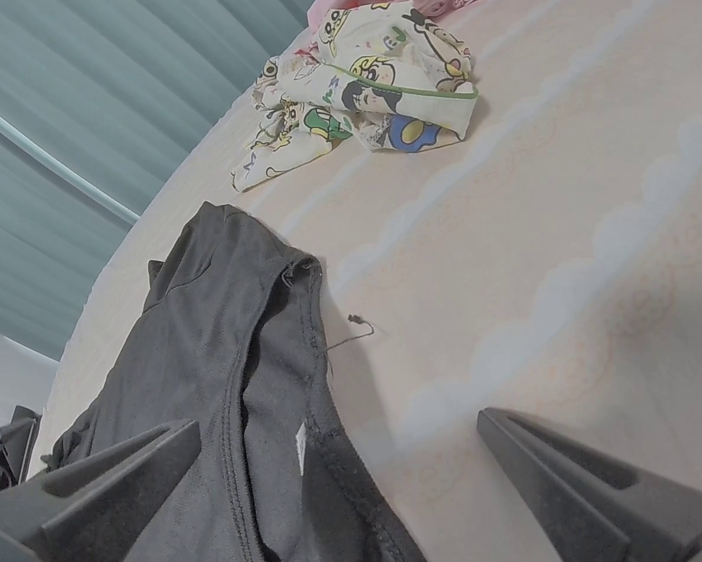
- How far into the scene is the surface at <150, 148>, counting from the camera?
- 121 centimeters
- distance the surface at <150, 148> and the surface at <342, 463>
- 162 centimeters
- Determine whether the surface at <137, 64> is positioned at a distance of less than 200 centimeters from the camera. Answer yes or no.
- Yes
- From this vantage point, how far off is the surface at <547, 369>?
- 8 centimeters
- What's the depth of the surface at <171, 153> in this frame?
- 127 centimeters
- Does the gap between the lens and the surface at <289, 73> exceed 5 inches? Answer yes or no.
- Yes
